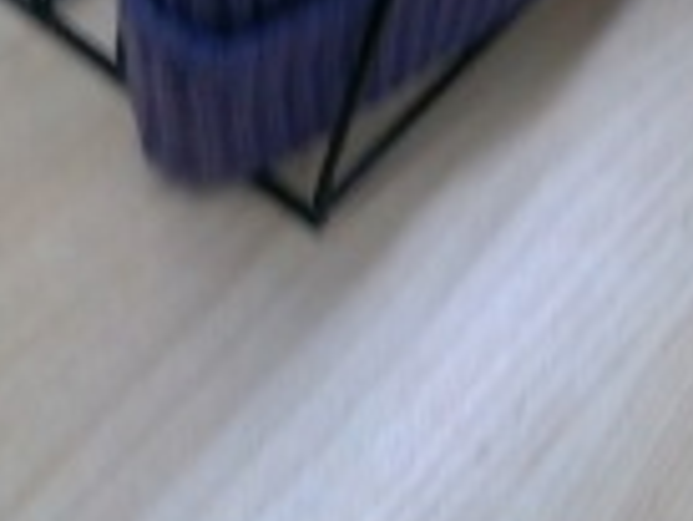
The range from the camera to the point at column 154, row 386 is 9.1 inches.
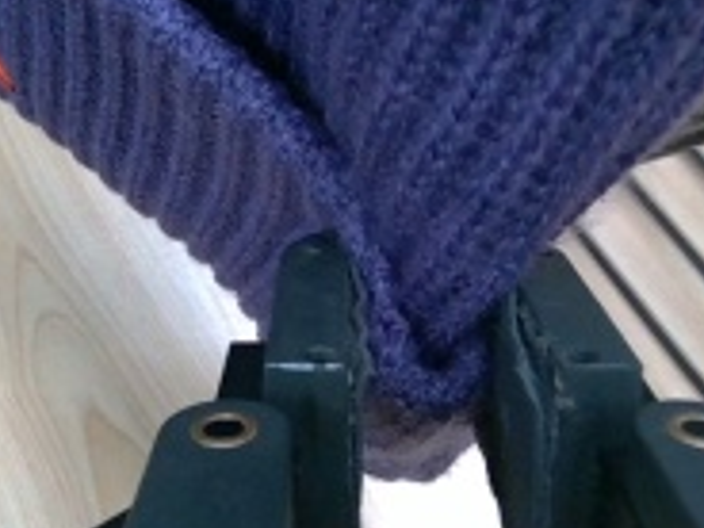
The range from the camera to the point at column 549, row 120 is 2.8 inches.
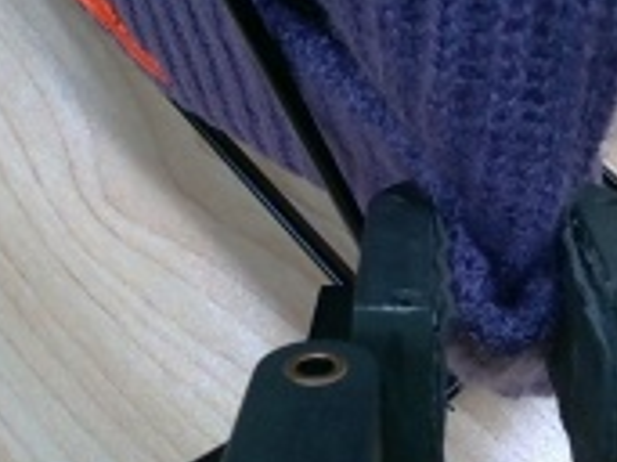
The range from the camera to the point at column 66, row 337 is 7.1 inches.
